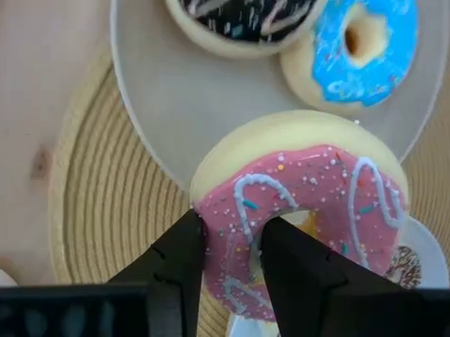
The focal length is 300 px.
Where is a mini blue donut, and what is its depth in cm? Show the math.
Position in the image: (347, 64)
Opposite edges: (281, 56), (413, 56)
Apparent size = 413 - 281 = 132 px
True size ≈ 7.8 cm
Distance from the camera = focal length × true size / apparent size = 300 × 7.8 / 132 = 17.7 cm
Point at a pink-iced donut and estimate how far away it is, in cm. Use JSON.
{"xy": [301, 160], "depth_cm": 8.7}
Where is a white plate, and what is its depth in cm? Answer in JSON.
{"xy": [195, 93], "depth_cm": 17.3}
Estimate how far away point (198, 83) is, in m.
0.172
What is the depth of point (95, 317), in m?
0.035
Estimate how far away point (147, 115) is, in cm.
15.7
